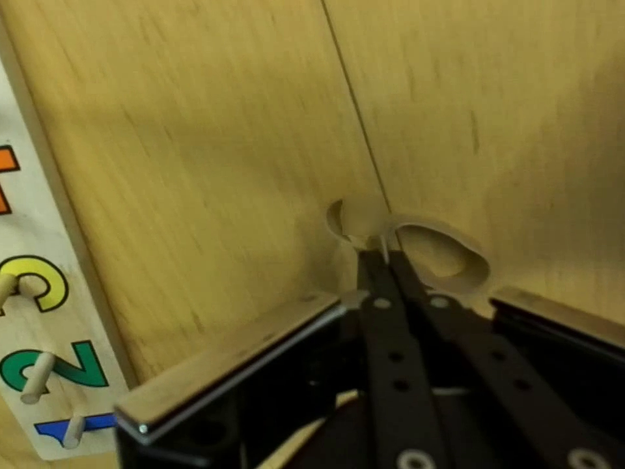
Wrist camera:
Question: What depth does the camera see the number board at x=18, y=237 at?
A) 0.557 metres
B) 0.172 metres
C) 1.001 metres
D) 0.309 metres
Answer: B) 0.172 metres

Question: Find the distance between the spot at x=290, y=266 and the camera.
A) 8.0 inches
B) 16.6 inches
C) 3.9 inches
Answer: A) 8.0 inches

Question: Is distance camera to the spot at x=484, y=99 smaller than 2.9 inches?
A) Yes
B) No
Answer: B) No

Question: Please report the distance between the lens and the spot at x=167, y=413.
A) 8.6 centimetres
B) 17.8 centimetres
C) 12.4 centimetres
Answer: A) 8.6 centimetres

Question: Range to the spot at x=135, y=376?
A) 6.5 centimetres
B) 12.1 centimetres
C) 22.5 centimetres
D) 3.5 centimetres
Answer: C) 22.5 centimetres

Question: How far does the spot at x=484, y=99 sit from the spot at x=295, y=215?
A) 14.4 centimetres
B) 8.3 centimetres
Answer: B) 8.3 centimetres

